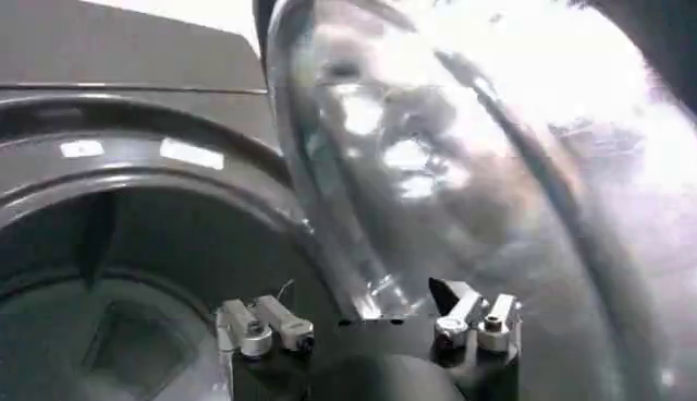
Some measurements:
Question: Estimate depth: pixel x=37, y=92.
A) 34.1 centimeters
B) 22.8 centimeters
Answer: A

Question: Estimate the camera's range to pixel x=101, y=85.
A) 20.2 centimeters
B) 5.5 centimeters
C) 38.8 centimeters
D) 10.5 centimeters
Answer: C

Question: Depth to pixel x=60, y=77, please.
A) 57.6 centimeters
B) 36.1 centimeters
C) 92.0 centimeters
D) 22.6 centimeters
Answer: B

